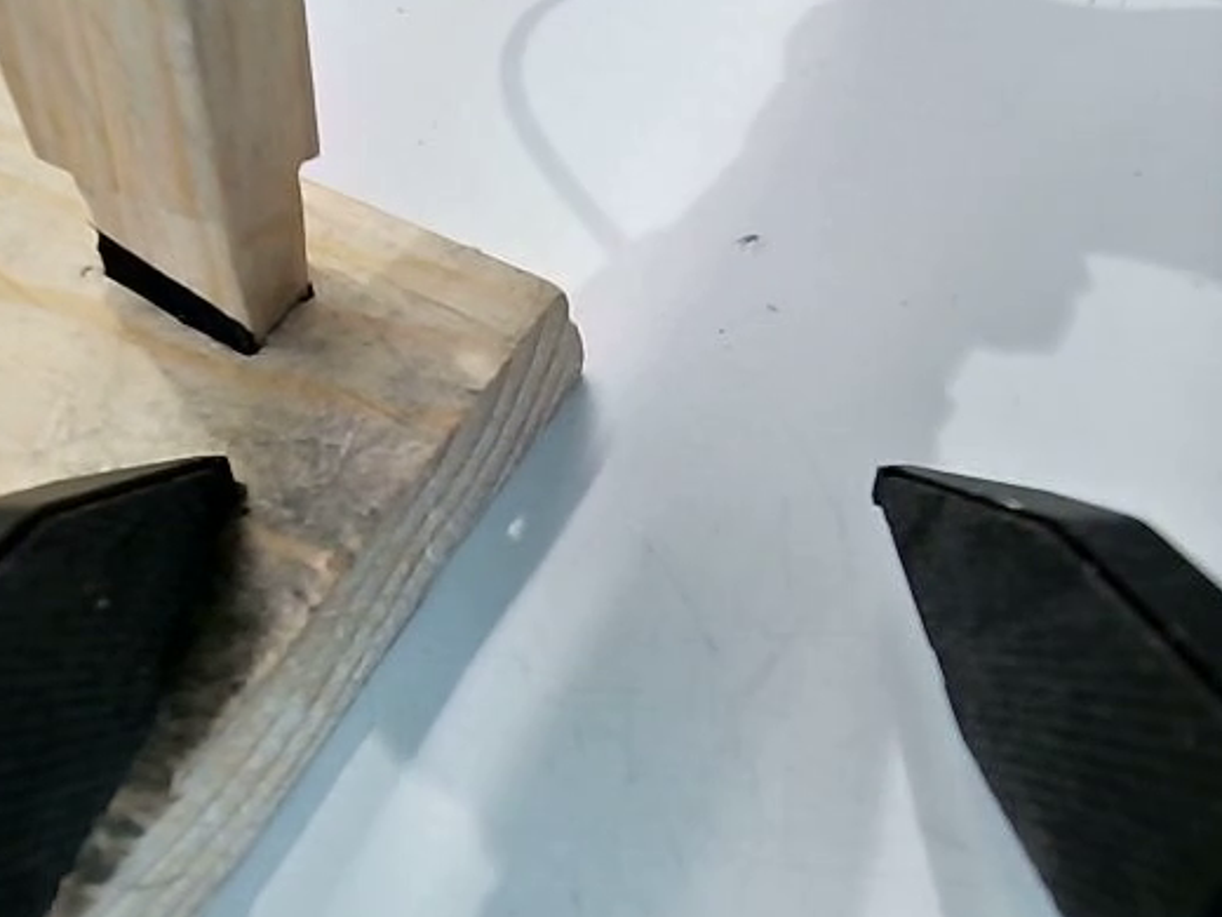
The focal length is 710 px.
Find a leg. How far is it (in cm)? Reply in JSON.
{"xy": [158, 55], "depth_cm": 7.7}
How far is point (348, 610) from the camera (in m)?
0.088
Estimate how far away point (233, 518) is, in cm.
9.0
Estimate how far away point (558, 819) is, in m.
0.098
